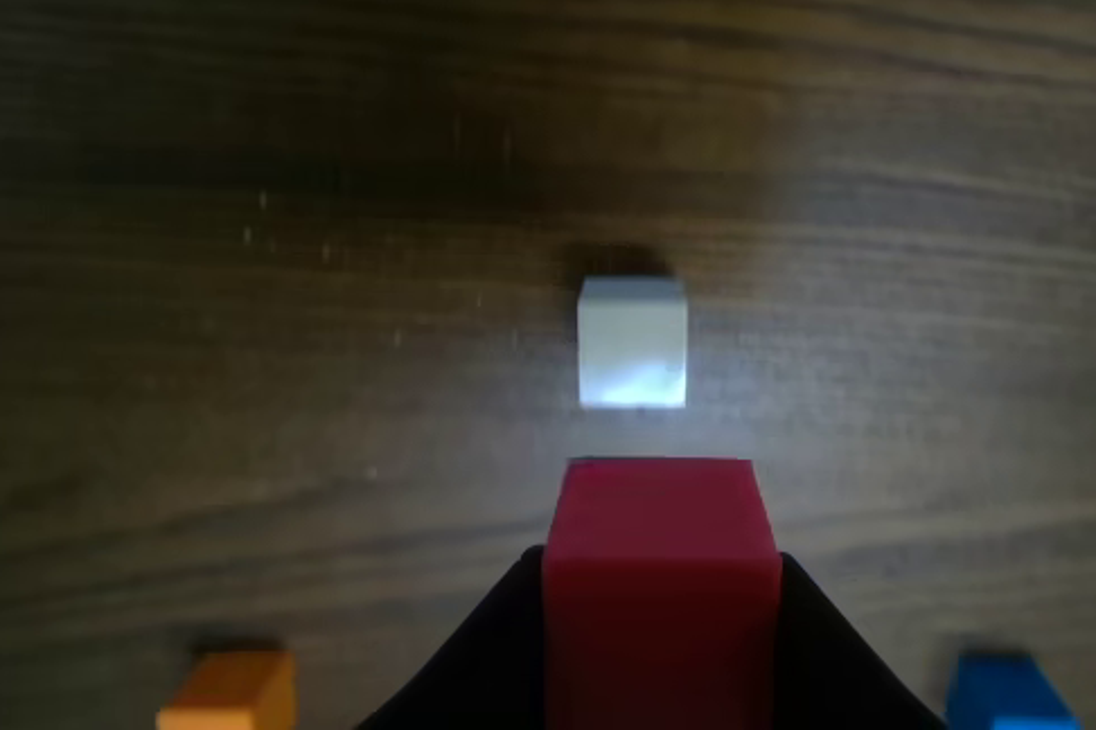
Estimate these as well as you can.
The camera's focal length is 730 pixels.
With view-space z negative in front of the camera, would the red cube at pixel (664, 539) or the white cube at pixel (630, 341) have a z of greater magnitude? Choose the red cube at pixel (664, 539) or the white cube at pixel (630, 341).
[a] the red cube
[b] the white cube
b
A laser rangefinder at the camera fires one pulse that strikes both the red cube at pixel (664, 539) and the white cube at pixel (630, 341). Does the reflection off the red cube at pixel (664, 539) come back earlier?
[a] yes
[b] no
a
